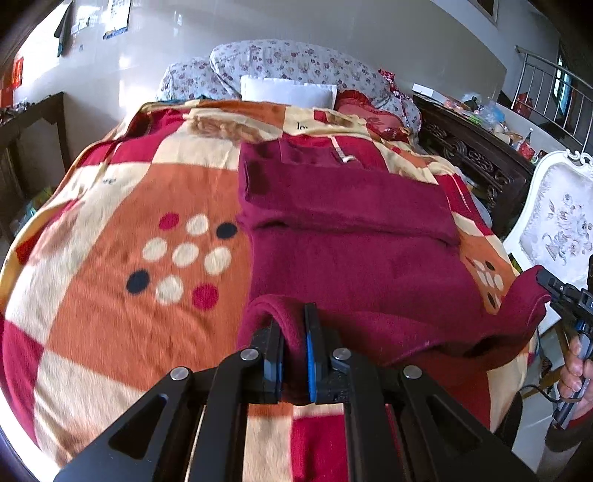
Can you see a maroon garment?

yes

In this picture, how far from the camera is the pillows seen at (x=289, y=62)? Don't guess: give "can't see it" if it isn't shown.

~75.4 cm

